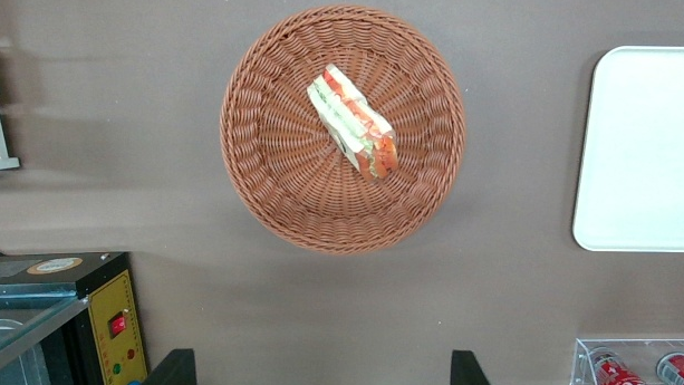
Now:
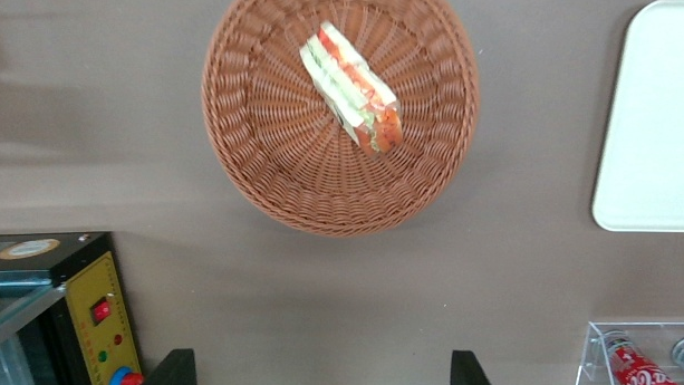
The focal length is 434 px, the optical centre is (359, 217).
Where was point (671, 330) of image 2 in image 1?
[654, 347]
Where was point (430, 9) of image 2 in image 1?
[420, 53]
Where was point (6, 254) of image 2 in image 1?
[34, 270]
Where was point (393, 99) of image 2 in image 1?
[389, 129]
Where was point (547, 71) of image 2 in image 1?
[526, 107]
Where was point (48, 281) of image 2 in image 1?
[74, 293]
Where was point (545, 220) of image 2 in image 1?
[530, 241]
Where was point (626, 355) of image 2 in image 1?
[611, 369]
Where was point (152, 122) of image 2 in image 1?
[172, 151]
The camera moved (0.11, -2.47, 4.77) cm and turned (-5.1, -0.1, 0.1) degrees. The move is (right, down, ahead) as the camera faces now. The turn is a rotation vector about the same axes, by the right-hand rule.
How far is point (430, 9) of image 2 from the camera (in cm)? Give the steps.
In image 1: (420, 53)
Lens distortion: small
Corrected for the turn = (420, 53) rotated by (5.1, 0.1, -0.1) degrees = (423, 7)
Shift in x = 423 − 430 = -7 px, too small to triangulate
Depth by eye ≈ 43.5 cm
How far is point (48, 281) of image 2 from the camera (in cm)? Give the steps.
In image 1: (74, 293)
Lens distortion: small
Corrected for the turn = (74, 293) rotated by (5.1, 0.1, -0.1) degrees = (78, 254)
Shift in x = 78 − 48 = 30 px
Pixels from centre = 78 − 359 = -281 px
Depth = (focal length × move right − pixels from centre × move ahead) / shift = (434 × 0.11 − (-281) × 4.77) / 30 = (47.74 − (-1340.37)) / 30 = 1388.11 / 30 = 46.3 cm
